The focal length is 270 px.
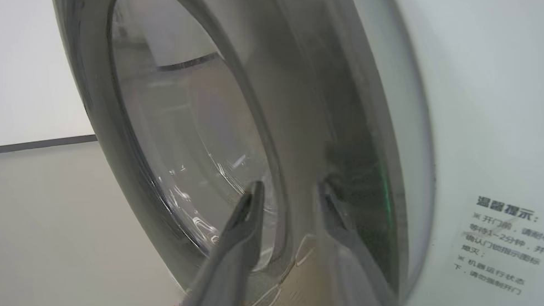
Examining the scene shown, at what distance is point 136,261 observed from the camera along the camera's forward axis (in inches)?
29.57

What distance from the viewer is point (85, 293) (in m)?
0.67

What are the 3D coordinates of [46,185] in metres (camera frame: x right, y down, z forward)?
(-0.980, 0.142, 1.188)

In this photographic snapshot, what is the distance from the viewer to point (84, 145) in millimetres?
1557

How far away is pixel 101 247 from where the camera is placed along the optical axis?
81.2 centimetres

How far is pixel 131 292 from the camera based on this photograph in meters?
0.66

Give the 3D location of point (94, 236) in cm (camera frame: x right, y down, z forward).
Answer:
(-55.1, 26.2, 85.5)

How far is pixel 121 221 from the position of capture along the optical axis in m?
0.91

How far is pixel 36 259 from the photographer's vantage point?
78.4 centimetres

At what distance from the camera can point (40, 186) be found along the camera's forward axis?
1.18 metres

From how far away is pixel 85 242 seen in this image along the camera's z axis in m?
0.84
